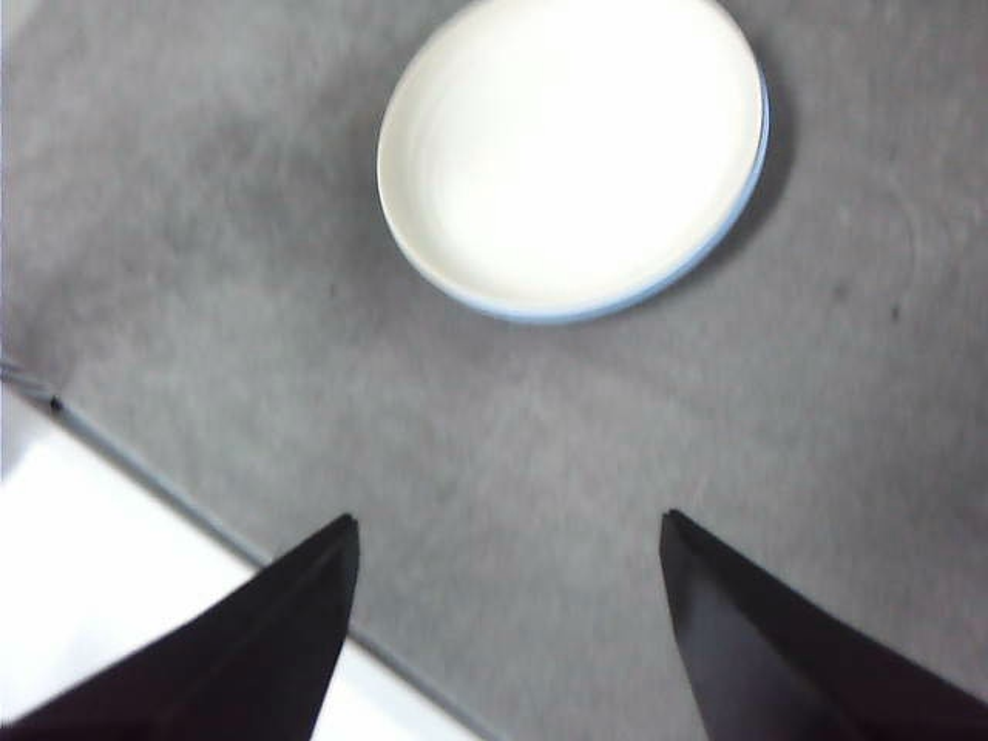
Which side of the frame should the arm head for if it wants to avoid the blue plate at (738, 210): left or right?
left
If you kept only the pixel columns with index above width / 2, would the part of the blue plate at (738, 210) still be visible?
yes
